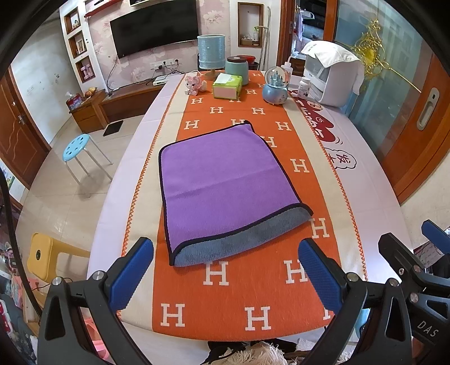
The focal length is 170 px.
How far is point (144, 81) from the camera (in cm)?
184.2
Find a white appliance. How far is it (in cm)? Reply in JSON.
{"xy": [331, 75], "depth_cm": 48.5}
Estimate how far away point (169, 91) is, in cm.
71.1
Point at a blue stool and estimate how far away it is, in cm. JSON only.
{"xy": [78, 149], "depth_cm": 97.0}
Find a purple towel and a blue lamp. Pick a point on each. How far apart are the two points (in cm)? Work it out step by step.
Purple towel: pixel (222, 185), depth ≈ 38.8 cm
Blue lamp: pixel (211, 55), depth ≈ 64.1 cm
Offset in the image plane ≈ 63.7 cm
Depth offset = 64.1 − 38.8 = 25.3 cm
Distance = √(offset in the image plane² + depth offset²) = √(63.7² + 25.3²) = 68.5 cm
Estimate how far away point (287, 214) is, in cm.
32.2
